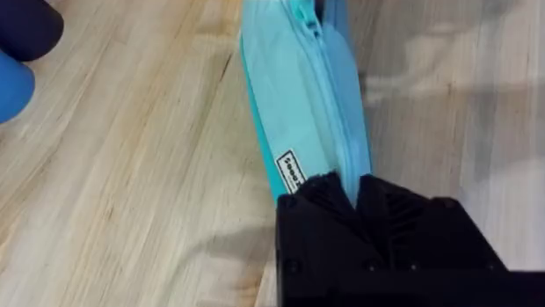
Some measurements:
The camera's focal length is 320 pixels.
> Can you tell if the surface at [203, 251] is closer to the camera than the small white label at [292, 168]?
no
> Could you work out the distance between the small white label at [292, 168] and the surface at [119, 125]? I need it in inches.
7.7
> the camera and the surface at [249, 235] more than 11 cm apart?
yes
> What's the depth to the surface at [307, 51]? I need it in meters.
0.201
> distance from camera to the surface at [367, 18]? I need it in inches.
12.8
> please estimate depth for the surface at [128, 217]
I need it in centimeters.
28.3
